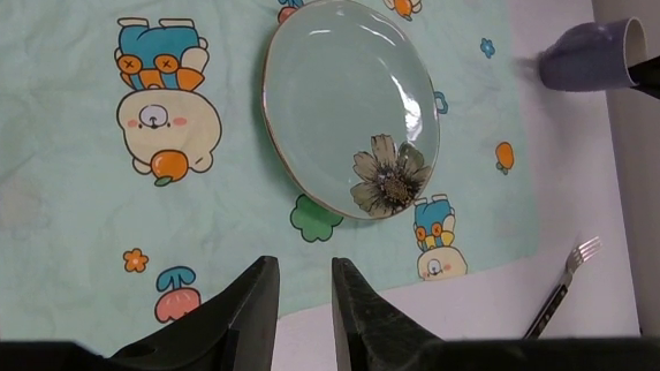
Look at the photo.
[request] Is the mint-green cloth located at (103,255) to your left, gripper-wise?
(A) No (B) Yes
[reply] B
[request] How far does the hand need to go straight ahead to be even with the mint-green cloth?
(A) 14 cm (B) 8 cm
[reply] B
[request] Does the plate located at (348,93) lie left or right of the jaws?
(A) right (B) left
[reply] A
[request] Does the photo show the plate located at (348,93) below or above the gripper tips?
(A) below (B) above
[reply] B
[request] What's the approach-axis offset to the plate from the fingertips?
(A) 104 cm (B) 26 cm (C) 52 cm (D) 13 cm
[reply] B
